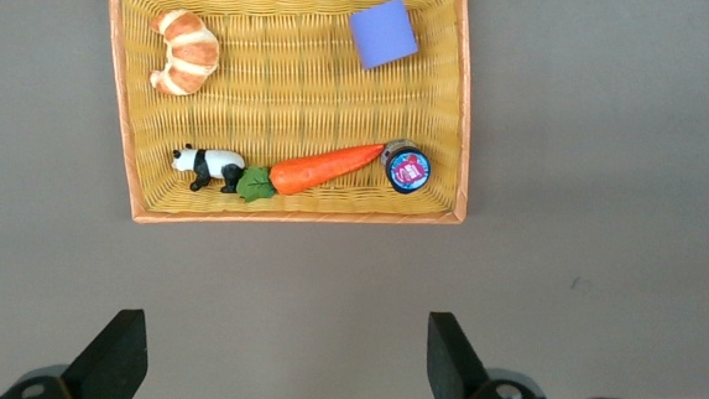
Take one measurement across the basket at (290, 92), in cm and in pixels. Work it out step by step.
Real span ≈ 39.8 cm
Edges: (118, 96), (469, 96)
Span in pixels = 469 − 118 = 351 px
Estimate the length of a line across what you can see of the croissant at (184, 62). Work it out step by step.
Real span ≈ 9.7 cm
Edges: (184, 10), (184, 94)
Span in pixels = 94 − 10 = 84 px
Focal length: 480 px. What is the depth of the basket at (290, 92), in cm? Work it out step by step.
Depth = focal length × real span ÷ span in pixels = 480 × 39.8 ÷ 351 = 54.4 cm
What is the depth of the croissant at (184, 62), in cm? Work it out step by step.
Depth = focal length × real span ÷ span in pixels = 480 × 9.7 ÷ 84 = 55.4 cm
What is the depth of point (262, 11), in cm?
58.0
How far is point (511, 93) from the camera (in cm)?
59.3
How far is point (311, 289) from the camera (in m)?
0.639
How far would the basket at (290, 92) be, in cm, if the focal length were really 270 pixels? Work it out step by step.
Depth = focal length × real span ÷ span in pixels = 270 × 39.8 ÷ 351 = 30.6 cm
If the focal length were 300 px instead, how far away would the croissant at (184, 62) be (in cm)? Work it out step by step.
Depth = focal length × real span ÷ span in pixels = 300 × 9.7 ÷ 84 = 34.6 cm
